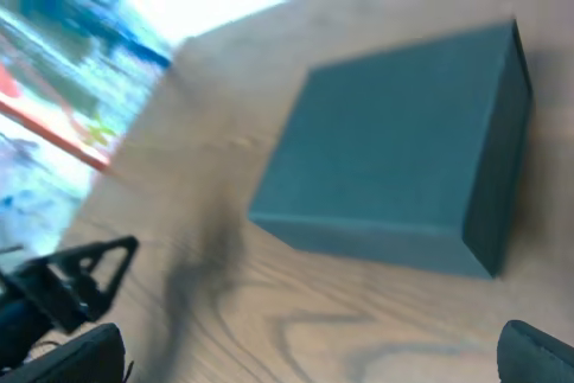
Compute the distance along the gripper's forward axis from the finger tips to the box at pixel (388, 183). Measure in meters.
about 0.185 meters
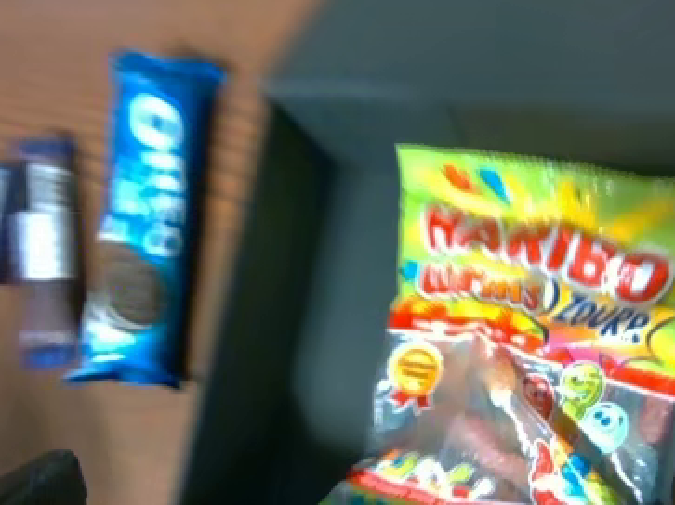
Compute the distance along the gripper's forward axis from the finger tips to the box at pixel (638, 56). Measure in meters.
about 0.147 meters
